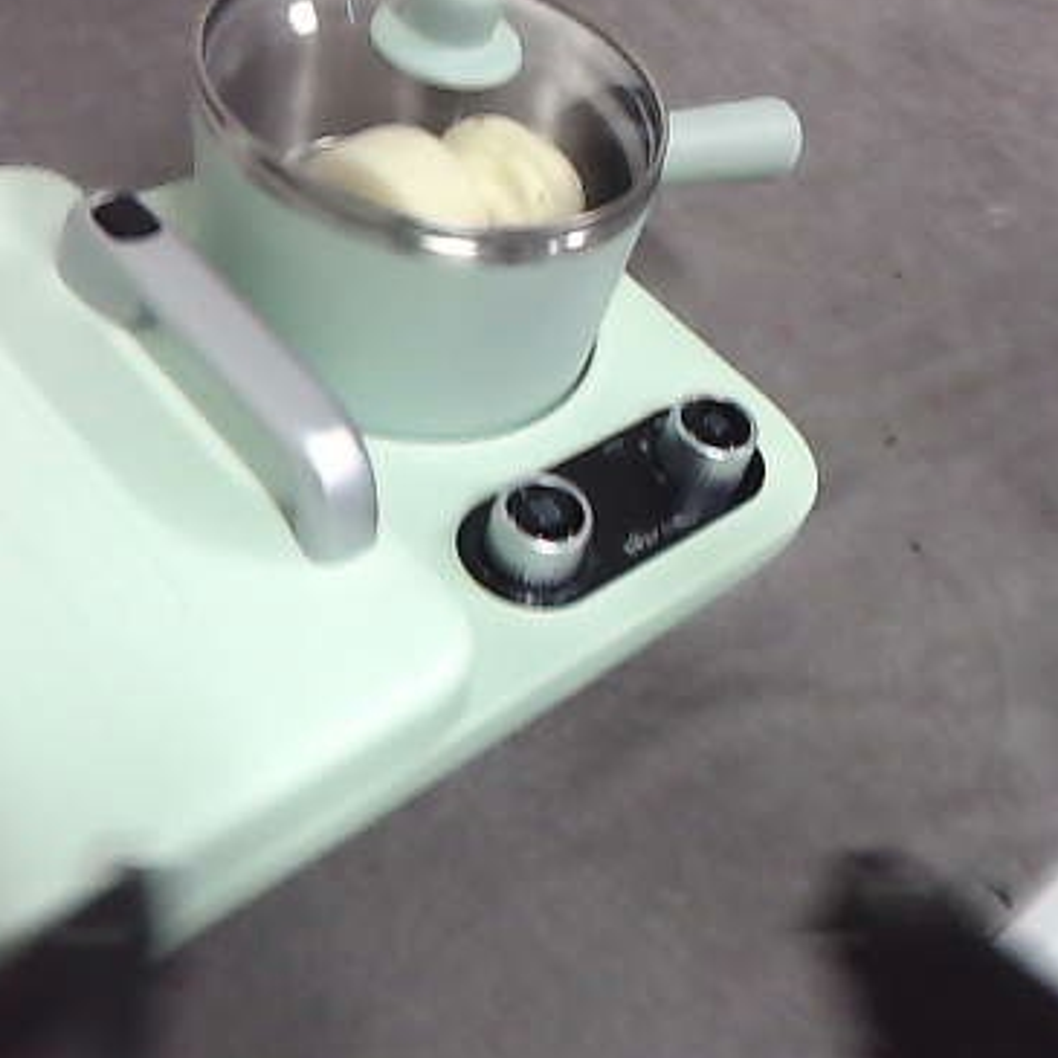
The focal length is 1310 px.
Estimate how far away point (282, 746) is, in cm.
33.9
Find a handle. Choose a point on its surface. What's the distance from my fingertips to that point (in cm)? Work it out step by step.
Where the fingertips would meet: pixel (516, 897), depth ≈ 12.3 cm
Handle: pixel (726, 143), depth ≈ 50.6 cm
Ahead = object depth - fingertip depth = 50.6 - 12.3 = 38.3 cm
Right of the fingertips ≈ 8.4 cm
Down from the fingertips ≈ -19.8 cm
Distance = √(ahead² + right² + down²) = √(38.3² + 8.4² + (-19.8)²) = 43.9 cm
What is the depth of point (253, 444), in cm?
37.8
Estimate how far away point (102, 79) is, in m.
0.630
